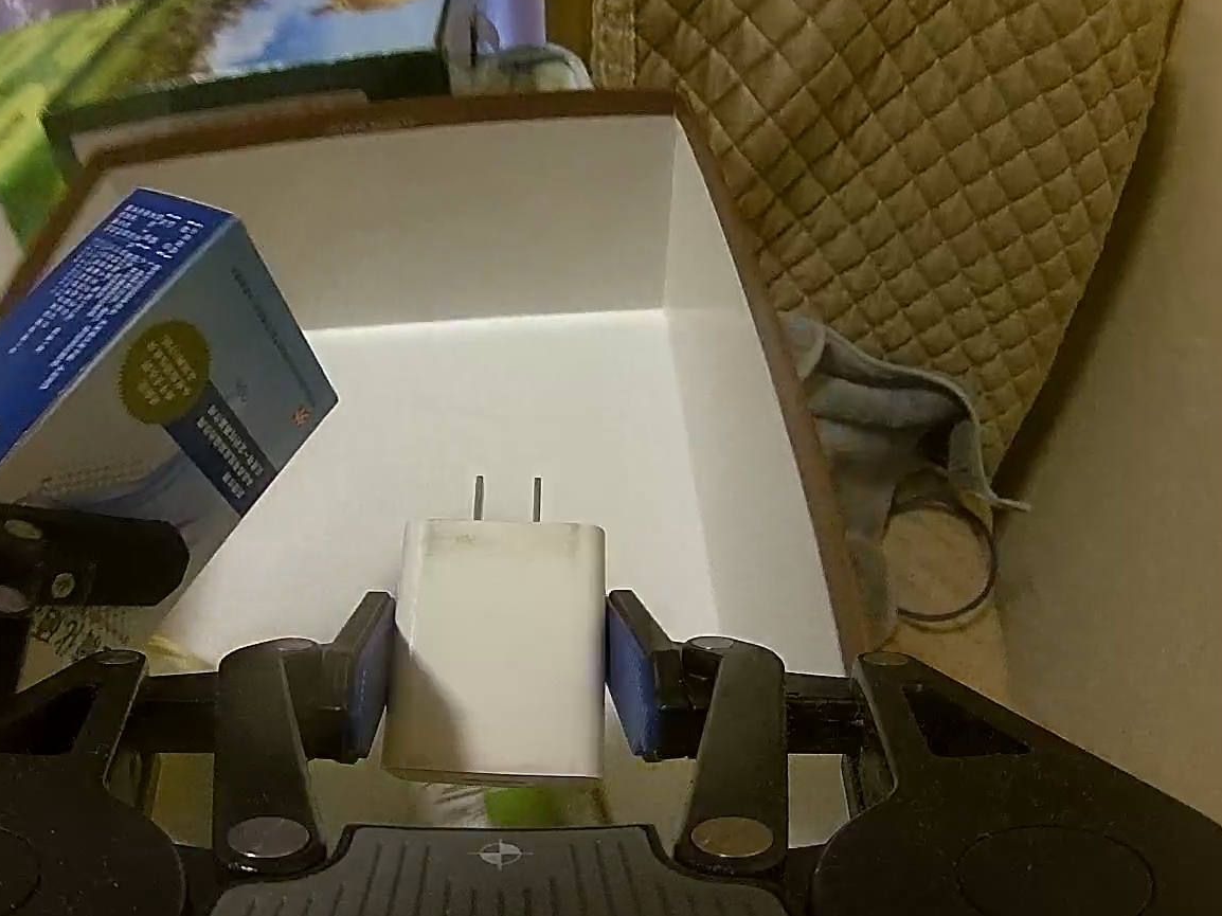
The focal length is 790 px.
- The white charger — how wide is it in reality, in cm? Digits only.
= 3.4
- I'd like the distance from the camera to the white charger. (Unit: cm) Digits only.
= 12.6
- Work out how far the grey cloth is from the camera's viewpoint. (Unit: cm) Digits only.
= 56.2
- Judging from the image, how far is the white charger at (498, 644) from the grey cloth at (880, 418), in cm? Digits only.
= 52.8
